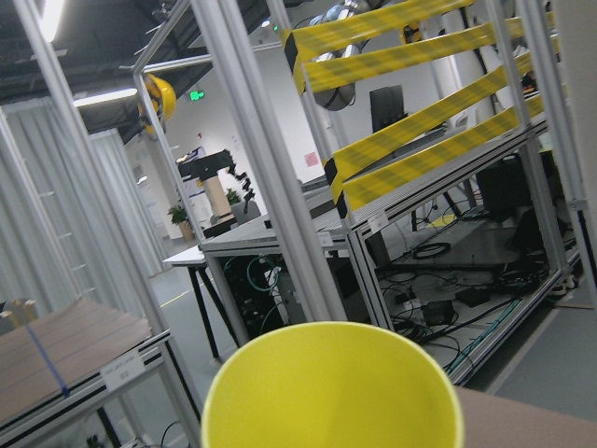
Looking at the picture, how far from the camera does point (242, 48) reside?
402 millimetres

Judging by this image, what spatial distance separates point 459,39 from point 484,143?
442 mm

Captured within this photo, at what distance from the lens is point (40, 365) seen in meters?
1.094

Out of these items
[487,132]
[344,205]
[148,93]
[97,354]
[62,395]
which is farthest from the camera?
[148,93]

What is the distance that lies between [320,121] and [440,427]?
1.191 meters

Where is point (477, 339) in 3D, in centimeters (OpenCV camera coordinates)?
(73.7, 46.8, 178.6)

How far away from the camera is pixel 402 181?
1519 millimetres

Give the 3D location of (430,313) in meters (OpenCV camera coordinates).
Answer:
(0.626, 0.415, 2.057)

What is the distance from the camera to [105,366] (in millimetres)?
903

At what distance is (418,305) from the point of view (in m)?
2.250

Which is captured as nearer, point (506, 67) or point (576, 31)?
point (576, 31)

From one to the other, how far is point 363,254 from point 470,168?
0.665 metres

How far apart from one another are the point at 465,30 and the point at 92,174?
160.6 centimetres

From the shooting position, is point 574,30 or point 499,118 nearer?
point 574,30

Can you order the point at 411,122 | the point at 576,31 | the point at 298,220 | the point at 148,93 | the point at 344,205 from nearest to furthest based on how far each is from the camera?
1. the point at 298,220
2. the point at 576,31
3. the point at 344,205
4. the point at 411,122
5. the point at 148,93

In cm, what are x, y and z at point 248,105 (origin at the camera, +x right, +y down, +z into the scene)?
(-4.7, -11.4, 40.9)

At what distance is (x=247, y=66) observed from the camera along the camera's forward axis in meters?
0.405

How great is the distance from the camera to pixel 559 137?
2.538 ft

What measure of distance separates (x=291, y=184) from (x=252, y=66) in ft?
0.381

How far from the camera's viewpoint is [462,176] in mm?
1666

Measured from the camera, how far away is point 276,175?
0.422 meters

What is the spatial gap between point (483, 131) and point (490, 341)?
87.2 cm

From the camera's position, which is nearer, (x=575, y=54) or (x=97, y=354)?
(x=575, y=54)
